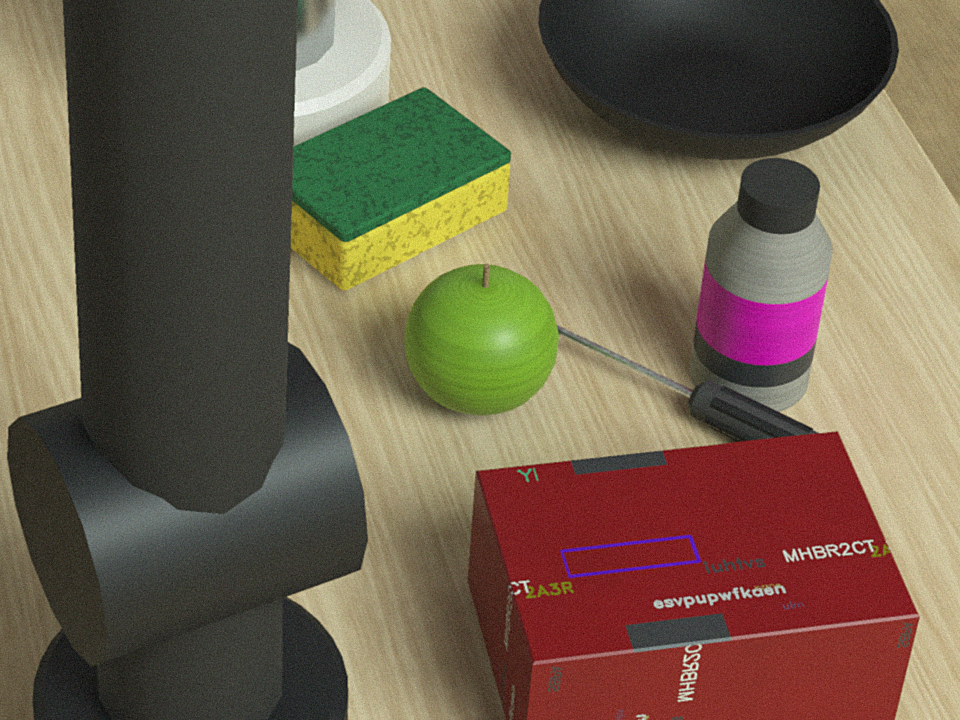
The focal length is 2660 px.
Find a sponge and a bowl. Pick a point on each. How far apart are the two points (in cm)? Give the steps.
Sponge: at (393, 186), depth ≈ 109.2 cm
Bowl: at (722, 68), depth ≈ 121.4 cm
Offset across the image ≈ 15.9 cm
Depth offset = 121.4 - 109.2 = 12.2 cm
Straight-line distance = √(offset across the image² + depth offset²) = √(15.9² + 12.2²) = 20.0 cm
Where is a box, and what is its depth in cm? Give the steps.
Pixel: (690, 586)
Edges: (468, 575), (901, 575)
Span in the image = 901 - 468 = 433 px
Real span ≈ 15.6 cm
Depth = focal length × real span / span in the image = 2660 × 15.6 / 433 = 95.8 cm
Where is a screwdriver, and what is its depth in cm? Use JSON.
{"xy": [713, 402], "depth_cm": 103.1}
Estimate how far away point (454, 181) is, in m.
1.098
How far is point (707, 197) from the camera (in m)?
1.150
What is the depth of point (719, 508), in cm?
92.7
